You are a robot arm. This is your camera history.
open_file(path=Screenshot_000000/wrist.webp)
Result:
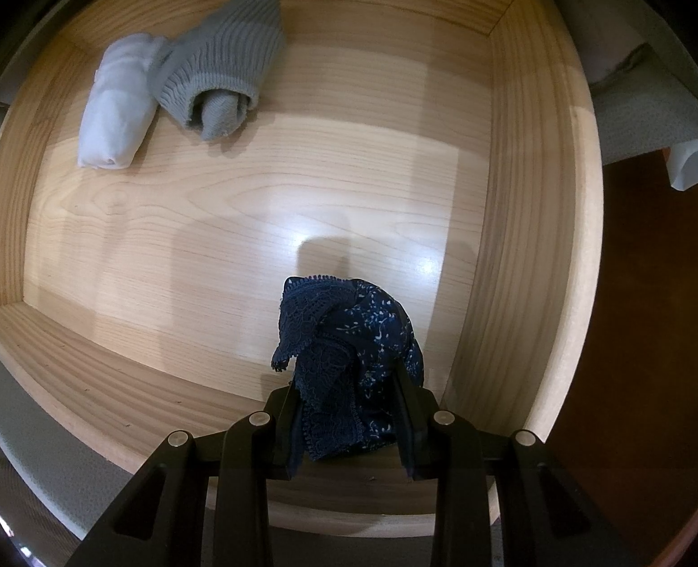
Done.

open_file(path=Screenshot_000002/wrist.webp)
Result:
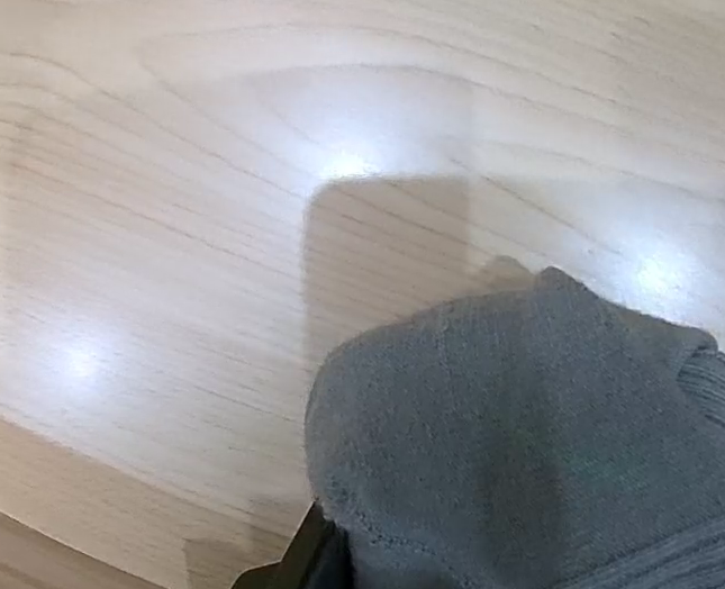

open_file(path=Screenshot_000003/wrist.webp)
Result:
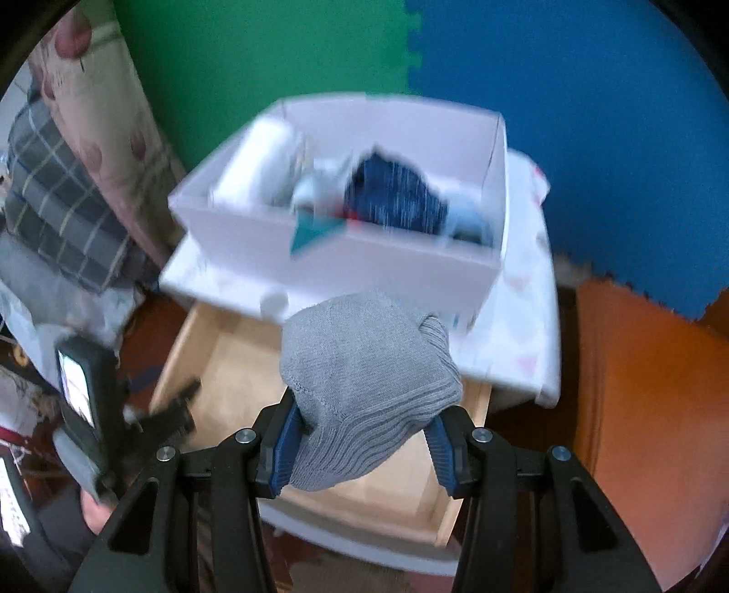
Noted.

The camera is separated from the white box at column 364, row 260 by 19.3 cm.
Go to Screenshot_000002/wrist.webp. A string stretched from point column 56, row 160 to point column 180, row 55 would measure 3.6 cm.
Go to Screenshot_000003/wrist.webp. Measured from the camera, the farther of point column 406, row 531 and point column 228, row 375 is point column 228, row 375.
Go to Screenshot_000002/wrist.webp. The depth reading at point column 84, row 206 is 14.3 cm.
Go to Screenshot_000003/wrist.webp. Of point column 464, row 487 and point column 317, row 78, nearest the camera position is point column 464, row 487.
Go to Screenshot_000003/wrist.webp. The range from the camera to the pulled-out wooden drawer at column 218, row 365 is 38.9 cm.
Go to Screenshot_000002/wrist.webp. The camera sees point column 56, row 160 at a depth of 14.3 cm.
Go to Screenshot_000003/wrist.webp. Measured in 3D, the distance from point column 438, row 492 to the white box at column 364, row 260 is 28.7 cm.
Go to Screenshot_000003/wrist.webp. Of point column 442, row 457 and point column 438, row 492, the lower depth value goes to point column 442, row 457.
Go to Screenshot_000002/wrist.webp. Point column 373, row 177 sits 13.4 cm from the camera.
